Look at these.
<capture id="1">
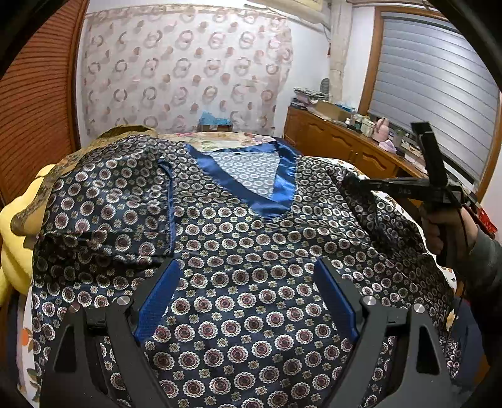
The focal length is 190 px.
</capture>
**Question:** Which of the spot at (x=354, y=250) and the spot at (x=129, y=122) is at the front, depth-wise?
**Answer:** spot at (x=354, y=250)

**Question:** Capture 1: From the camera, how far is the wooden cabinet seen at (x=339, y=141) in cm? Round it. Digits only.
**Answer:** 151

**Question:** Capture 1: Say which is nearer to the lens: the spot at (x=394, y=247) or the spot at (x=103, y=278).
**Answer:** spot at (x=103, y=278)

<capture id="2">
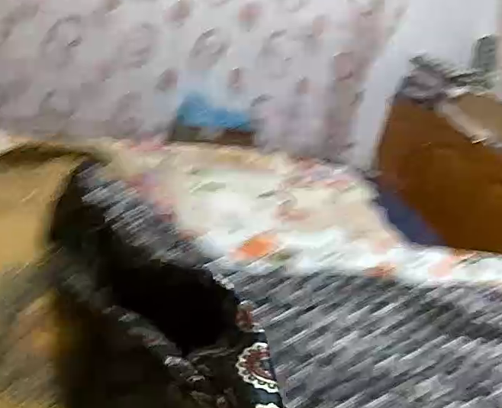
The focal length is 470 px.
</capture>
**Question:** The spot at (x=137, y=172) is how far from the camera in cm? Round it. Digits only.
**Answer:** 119

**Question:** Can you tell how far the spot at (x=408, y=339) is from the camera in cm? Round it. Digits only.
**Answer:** 33

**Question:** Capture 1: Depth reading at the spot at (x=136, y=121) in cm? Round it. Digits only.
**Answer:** 161

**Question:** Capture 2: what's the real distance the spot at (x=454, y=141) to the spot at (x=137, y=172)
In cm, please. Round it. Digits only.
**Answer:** 137

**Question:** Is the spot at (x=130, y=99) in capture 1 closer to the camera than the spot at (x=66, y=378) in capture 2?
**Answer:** nope

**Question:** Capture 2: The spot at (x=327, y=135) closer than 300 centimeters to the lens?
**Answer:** yep

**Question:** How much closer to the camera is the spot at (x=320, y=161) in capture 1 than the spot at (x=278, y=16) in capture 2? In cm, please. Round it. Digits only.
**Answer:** 157

